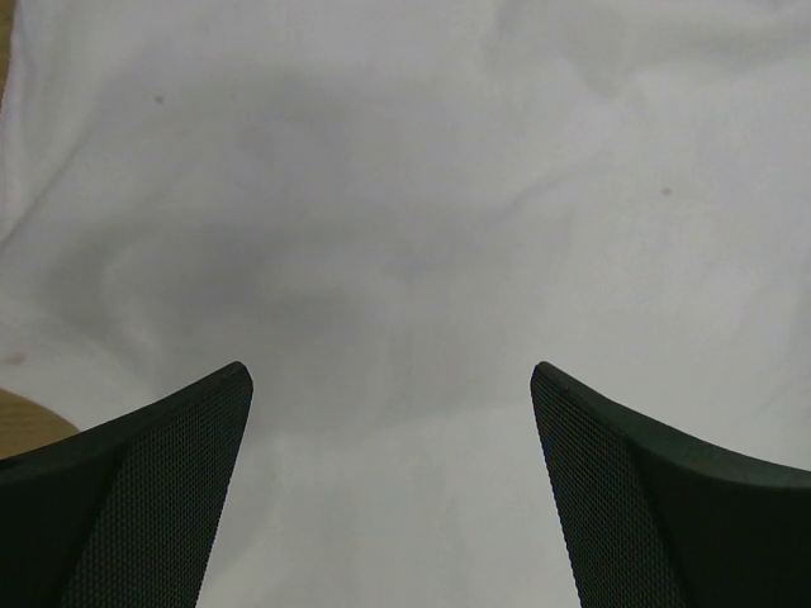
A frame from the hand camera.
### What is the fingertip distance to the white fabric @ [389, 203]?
3 inches

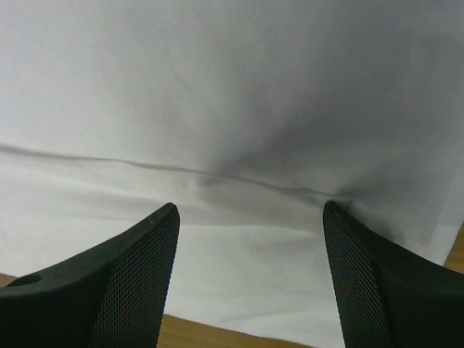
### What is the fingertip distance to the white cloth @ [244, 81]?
2 inches

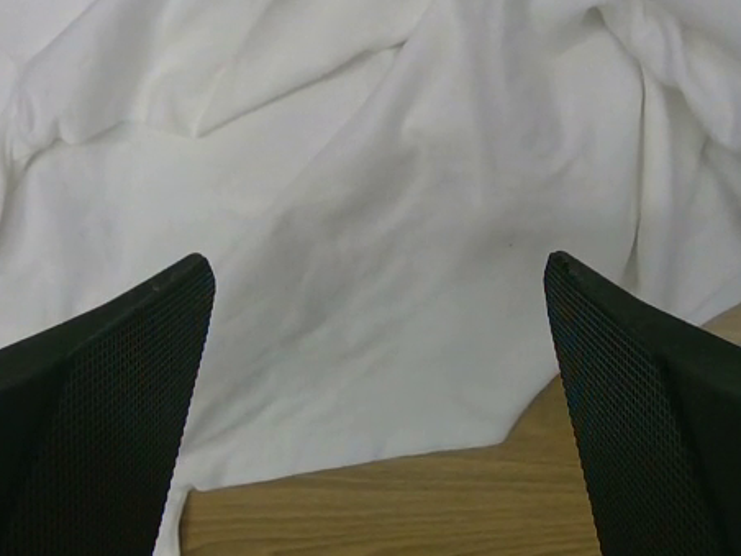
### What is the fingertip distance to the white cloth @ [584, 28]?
6 inches

